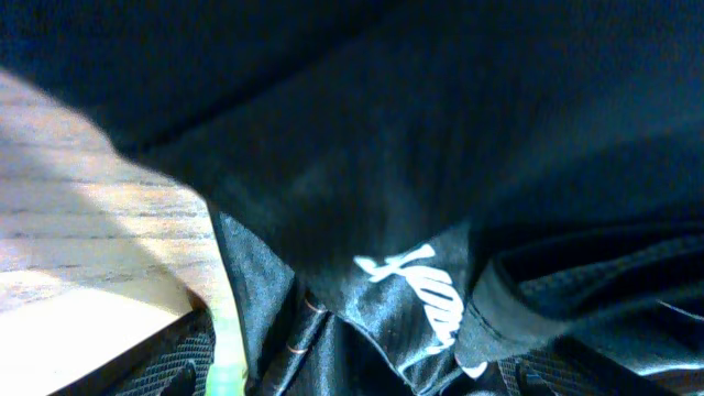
The distance from the camera to the spot at pixel (91,252) is 6.9 cm.
Of the two, the spot at pixel (212,310) and the spot at pixel (140,95), the one nearest the camera is the spot at pixel (140,95).
The nearer to the camera, of the spot at pixel (155,308) and the spot at pixel (3,256), is the spot at pixel (3,256).
The spot at pixel (212,310) lies at a distance from the spot at pixel (183,234) of about 3.3 cm.
The spot at pixel (161,135) appears at a camera distance of 5.3 cm.
